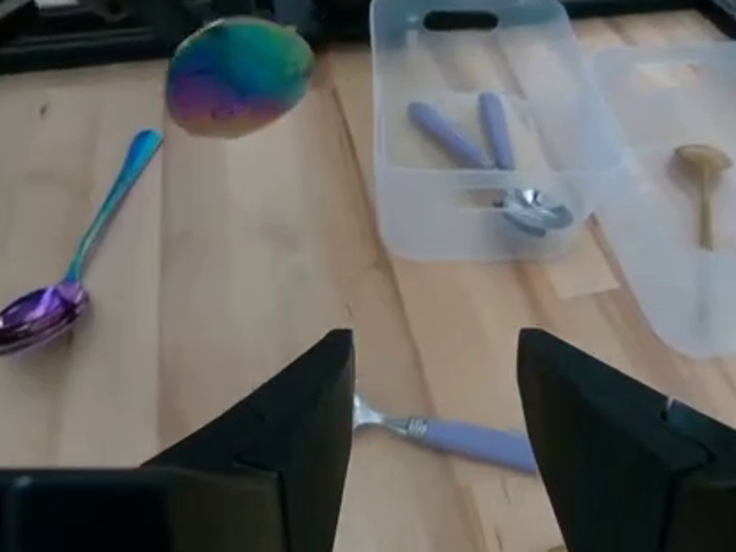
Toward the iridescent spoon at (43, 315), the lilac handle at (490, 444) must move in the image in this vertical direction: up.
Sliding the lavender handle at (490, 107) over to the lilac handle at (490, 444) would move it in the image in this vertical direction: down.
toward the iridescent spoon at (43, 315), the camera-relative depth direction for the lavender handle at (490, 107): closer
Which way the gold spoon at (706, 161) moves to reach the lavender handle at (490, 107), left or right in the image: left.
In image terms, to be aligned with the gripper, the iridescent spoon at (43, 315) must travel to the right.
